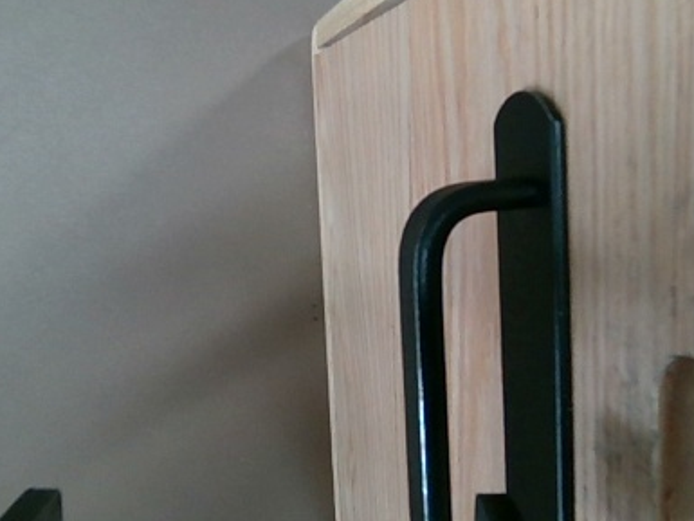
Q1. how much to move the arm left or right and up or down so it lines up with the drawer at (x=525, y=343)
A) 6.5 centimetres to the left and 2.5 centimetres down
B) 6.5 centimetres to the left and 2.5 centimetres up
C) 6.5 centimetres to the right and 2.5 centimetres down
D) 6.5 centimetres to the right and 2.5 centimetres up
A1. D

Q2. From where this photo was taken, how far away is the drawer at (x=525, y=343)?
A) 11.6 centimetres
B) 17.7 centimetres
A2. B

